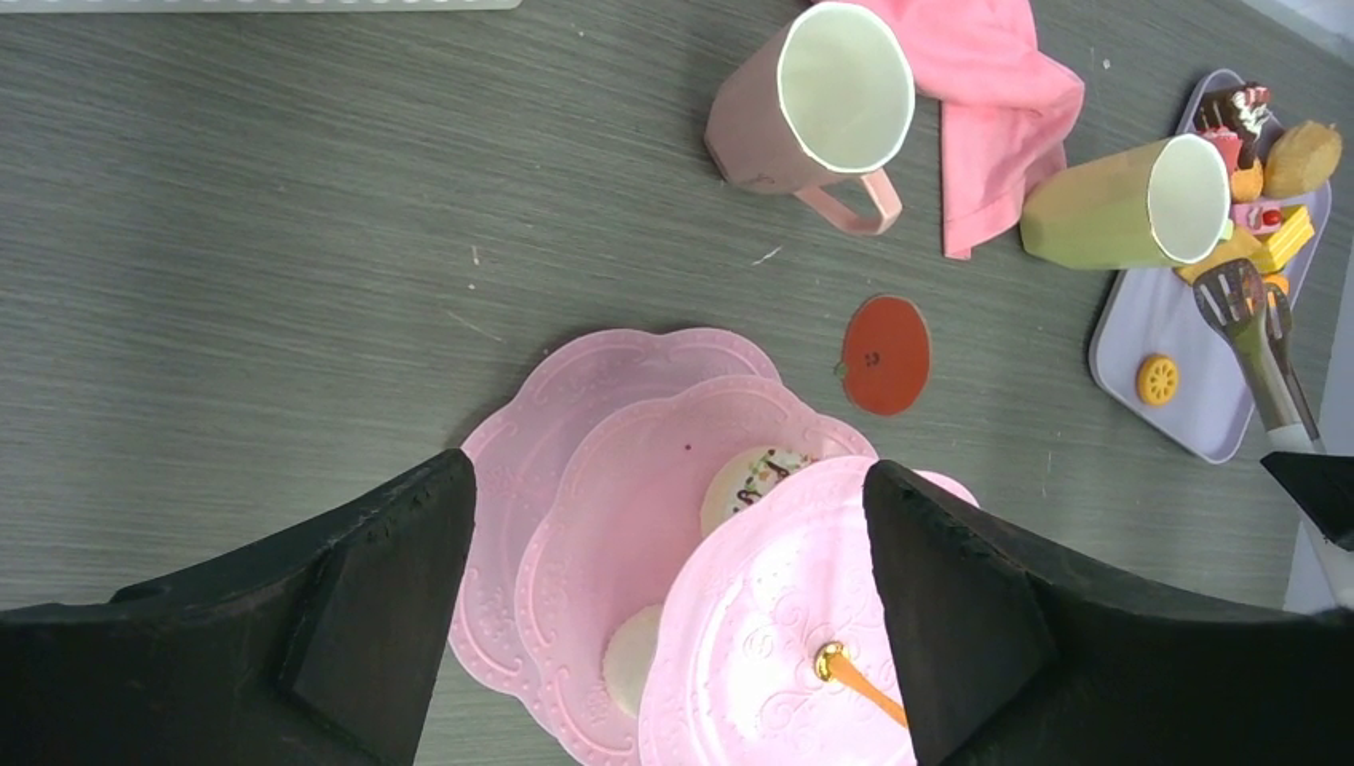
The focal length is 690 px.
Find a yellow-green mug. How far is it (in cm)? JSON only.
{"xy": [1131, 211], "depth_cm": 44.0}
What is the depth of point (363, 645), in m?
0.096
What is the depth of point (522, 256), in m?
0.400
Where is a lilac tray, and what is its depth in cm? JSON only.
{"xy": [1148, 318], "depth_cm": 59.7}
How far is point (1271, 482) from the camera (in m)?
0.688
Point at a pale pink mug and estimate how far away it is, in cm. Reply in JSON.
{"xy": [815, 102], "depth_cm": 39.0}
